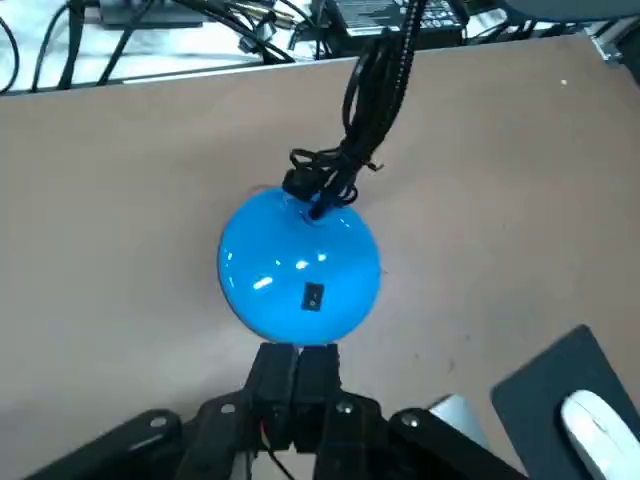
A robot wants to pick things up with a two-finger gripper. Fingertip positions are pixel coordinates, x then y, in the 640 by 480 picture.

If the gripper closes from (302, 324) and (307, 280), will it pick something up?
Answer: Yes

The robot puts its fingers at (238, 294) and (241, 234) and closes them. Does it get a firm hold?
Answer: No

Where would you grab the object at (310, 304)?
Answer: [[283, 299], [328, 305]]

